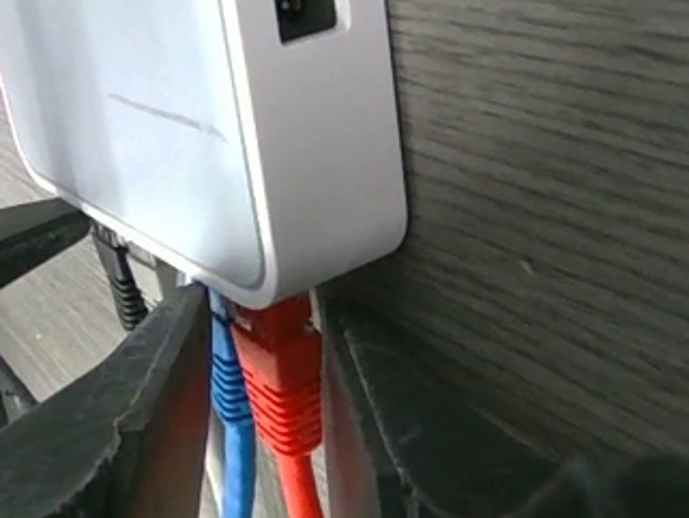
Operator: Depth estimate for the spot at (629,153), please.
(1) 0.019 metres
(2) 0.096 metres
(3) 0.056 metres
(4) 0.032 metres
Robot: 2
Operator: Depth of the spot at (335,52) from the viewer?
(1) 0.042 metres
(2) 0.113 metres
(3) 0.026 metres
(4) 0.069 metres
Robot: 2
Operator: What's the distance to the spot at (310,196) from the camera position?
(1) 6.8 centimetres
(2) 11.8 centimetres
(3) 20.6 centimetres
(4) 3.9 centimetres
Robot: 2
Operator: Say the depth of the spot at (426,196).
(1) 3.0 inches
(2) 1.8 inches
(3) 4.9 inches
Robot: 3
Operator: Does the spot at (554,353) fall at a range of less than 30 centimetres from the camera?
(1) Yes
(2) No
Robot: 1
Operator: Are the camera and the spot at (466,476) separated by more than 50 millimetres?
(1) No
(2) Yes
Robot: 2
